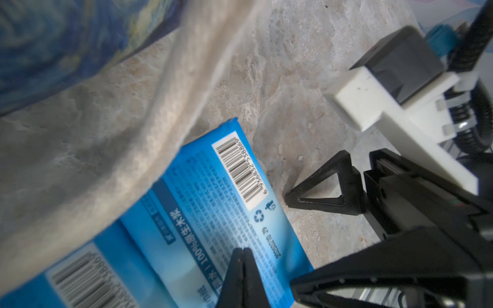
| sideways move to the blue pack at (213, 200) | Left 18 mm |
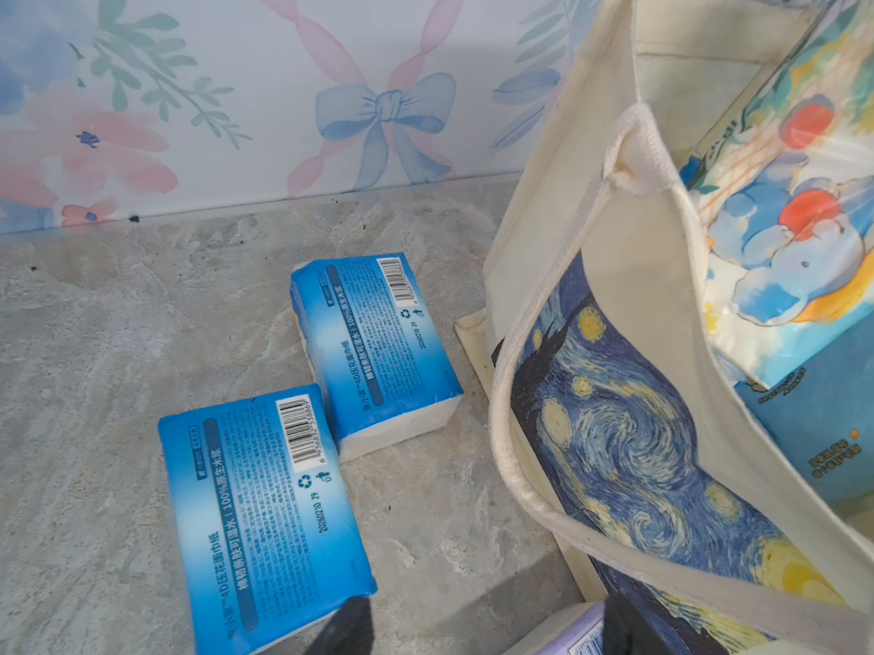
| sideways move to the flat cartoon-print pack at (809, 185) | Right 140 mm |
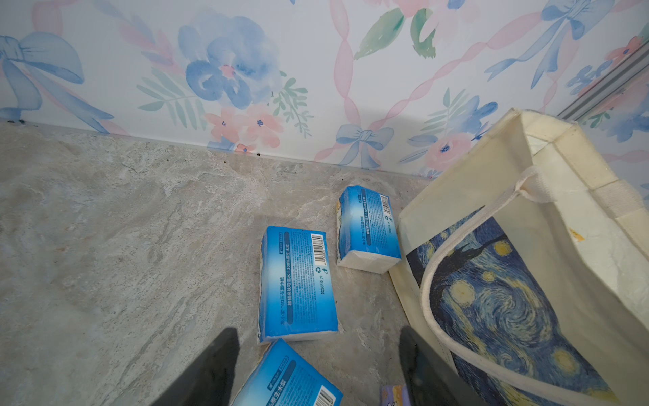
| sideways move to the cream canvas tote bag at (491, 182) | Right 201 mm |
